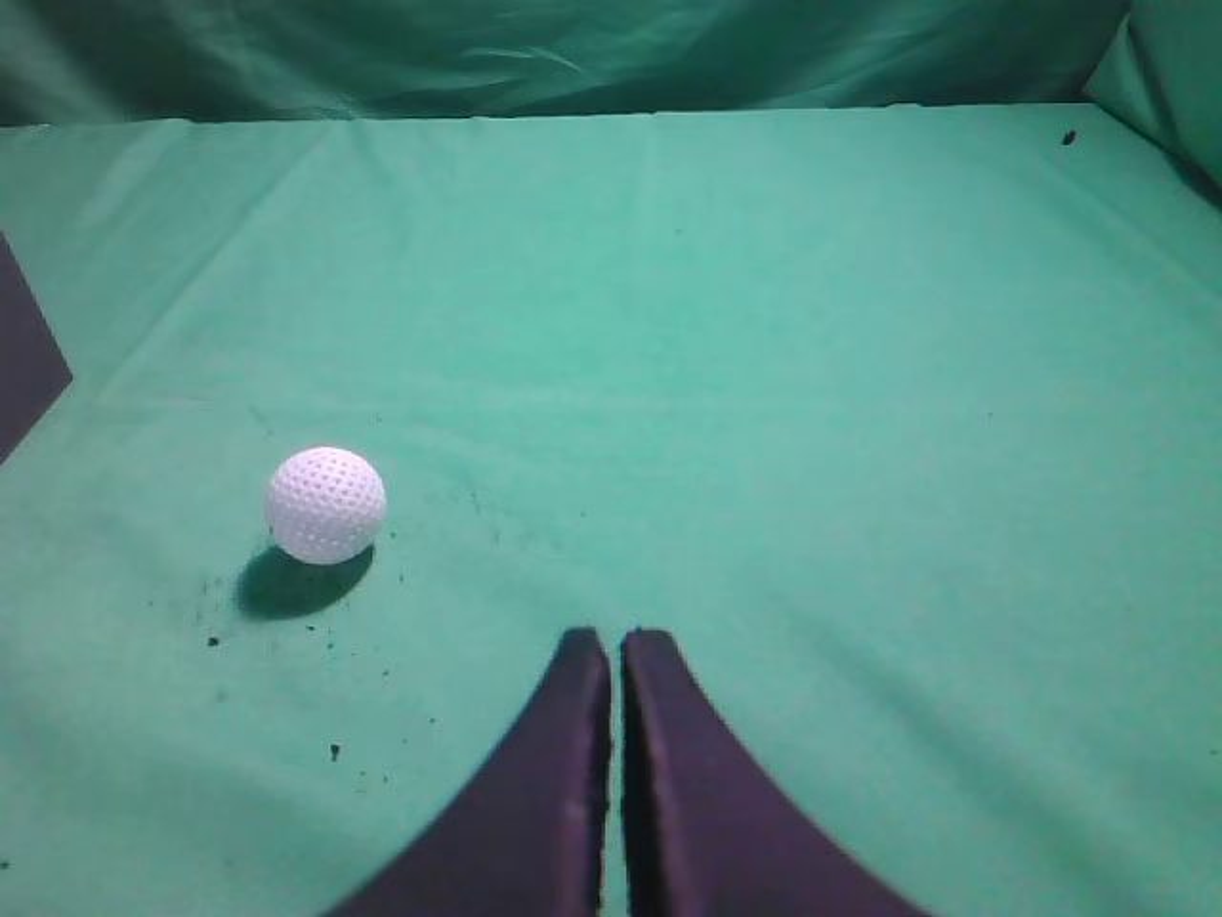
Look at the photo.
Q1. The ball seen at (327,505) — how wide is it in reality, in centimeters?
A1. 3.8 centimeters

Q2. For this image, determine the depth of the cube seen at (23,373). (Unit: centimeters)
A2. 39.6 centimeters

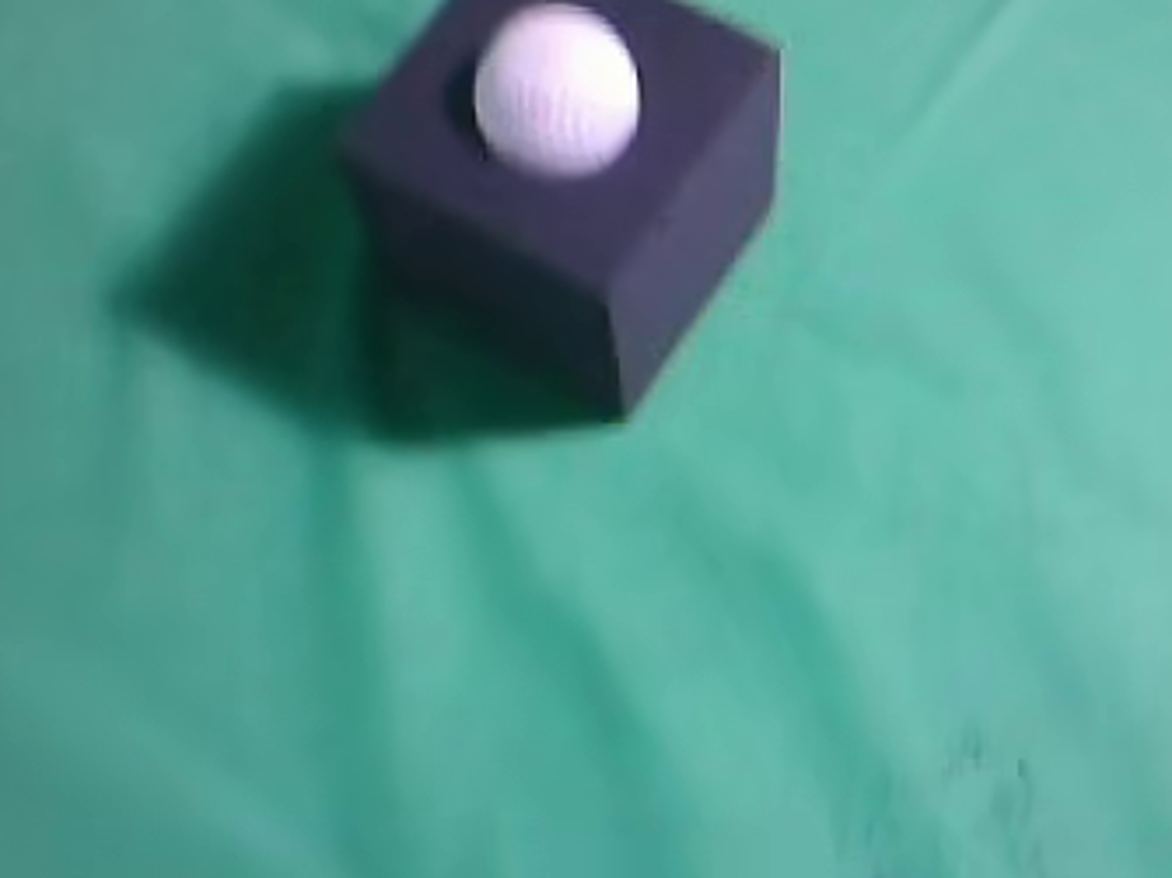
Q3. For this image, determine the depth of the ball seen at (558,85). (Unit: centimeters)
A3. 41.7 centimeters

